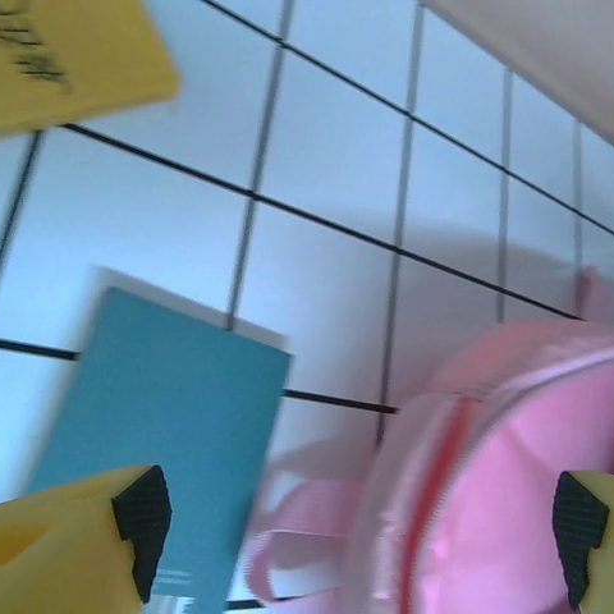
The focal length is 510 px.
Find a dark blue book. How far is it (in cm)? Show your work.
Location: (172, 390)
Opposite edges: (57, 423), (258, 483)
Apparent span = √((258 - 57)² + (483 - 423)²) = 210 px
True span ≈ 8.8 cm
Depth = focal length · true span / apparent span = 510 · 8.8 / 210 = 21.4 cm
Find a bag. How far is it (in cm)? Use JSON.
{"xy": [436, 517], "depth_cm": 19.1}
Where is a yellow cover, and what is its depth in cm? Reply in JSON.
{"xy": [32, 64], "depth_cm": 20.7}
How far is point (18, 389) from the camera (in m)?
0.198
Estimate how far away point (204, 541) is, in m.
0.215
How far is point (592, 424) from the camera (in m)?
0.282
